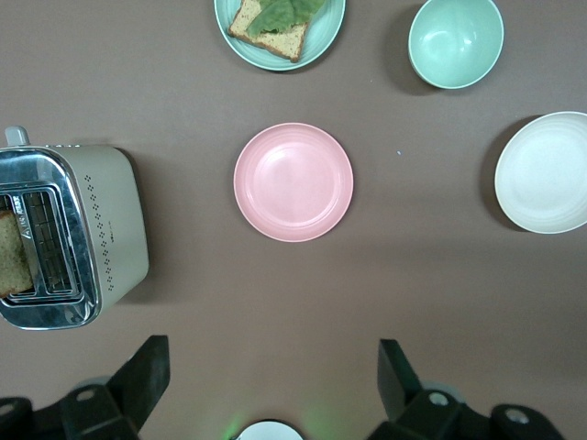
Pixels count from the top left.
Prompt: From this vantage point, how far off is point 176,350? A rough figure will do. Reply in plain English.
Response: 69 cm from the camera.

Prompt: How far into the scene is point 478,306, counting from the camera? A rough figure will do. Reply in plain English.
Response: Maybe 65 cm.

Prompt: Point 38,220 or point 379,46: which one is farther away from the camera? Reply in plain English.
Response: The farther one is point 379,46.

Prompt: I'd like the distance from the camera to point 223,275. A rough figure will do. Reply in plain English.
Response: 65 cm or so.

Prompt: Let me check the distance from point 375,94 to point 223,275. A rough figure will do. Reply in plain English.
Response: Just about 41 cm.

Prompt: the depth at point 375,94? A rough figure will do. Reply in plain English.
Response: Close to 58 cm.

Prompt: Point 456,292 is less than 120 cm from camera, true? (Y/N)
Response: Y

